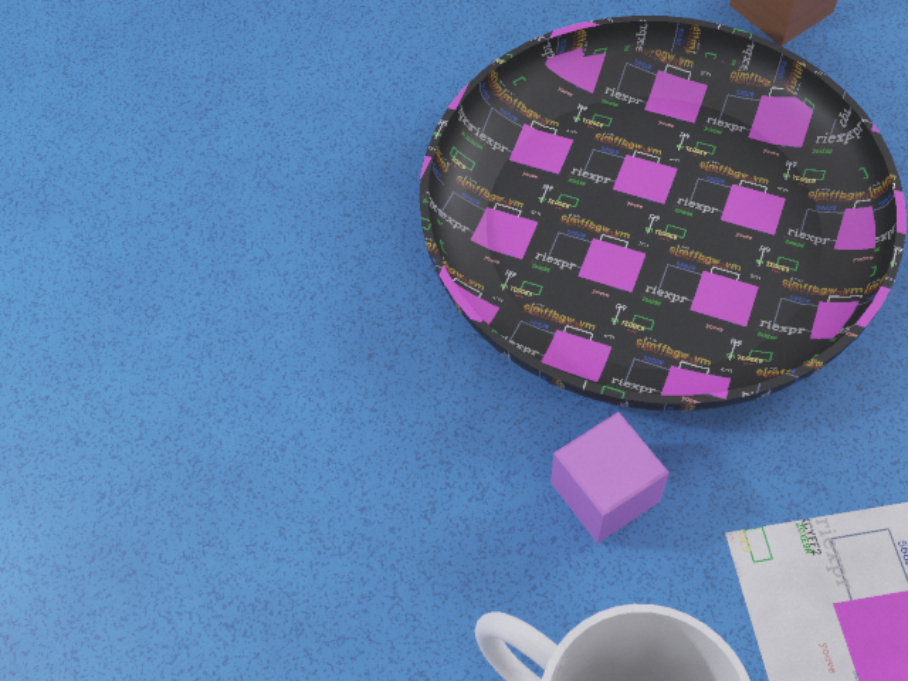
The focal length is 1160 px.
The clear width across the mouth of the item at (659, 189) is 24.2 cm.
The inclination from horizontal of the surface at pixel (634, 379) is 24°.
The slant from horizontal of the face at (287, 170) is 0°.
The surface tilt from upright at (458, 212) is 61°.
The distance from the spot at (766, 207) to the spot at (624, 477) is 20.0 cm.
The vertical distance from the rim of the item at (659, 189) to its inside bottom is 3.0 cm.
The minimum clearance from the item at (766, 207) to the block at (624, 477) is 0.8 cm.
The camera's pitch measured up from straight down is 30°.
